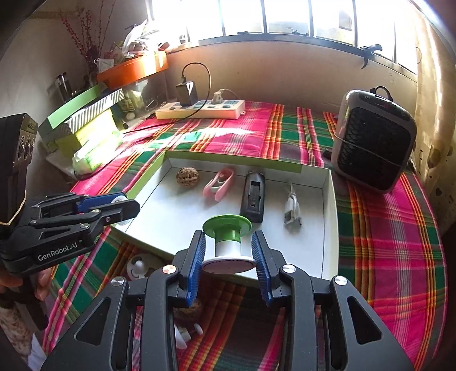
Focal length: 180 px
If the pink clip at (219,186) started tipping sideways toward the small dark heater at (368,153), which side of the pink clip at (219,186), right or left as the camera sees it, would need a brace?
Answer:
right
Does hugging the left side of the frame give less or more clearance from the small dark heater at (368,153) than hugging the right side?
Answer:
more
